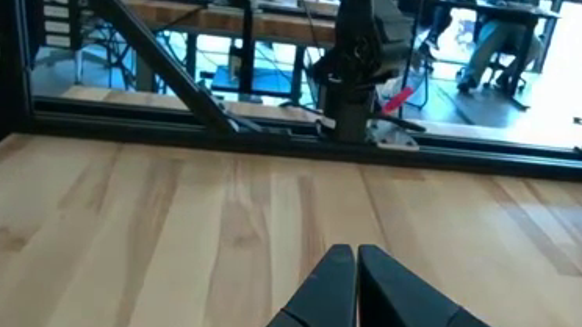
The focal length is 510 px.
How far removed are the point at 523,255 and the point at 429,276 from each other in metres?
0.103

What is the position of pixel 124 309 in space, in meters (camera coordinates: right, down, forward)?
(-0.103, 0.090, 0.317)

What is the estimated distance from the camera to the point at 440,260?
0.406 m

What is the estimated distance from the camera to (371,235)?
431 millimetres

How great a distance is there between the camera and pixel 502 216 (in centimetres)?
49.0

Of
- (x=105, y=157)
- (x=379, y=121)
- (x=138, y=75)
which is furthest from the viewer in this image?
(x=138, y=75)

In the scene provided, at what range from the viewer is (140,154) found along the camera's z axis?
1.752 feet

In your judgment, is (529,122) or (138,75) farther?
(529,122)

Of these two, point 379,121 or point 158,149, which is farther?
point 379,121

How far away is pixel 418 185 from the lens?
1.771 ft

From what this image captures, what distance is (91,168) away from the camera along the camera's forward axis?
49.0 cm

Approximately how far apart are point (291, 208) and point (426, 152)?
20.2 cm

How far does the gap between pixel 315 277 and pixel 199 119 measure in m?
0.480

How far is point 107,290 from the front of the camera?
33.2cm

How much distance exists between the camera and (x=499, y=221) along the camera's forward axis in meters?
0.482

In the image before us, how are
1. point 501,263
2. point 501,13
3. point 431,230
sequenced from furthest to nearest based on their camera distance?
point 501,13, point 431,230, point 501,263

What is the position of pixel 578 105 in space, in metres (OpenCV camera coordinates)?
(2.359, -0.477, 4.073)

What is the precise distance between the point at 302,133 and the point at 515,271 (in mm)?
284

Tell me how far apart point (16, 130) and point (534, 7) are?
4.358 metres

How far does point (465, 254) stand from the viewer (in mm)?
420

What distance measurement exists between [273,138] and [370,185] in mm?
119

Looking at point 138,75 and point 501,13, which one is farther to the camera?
point 501,13

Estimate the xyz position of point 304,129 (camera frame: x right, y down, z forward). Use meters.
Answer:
(0.016, -0.040, 0.596)
